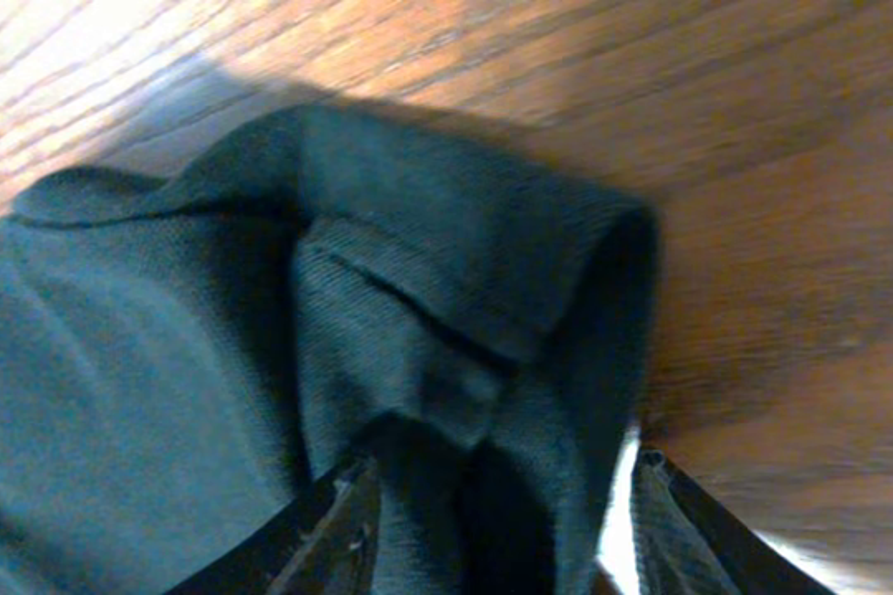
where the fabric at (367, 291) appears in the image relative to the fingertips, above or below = above
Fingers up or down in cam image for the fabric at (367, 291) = up
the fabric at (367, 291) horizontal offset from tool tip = left: 2.6cm
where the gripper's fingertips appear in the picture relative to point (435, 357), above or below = below
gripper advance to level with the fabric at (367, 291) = 2.1cm
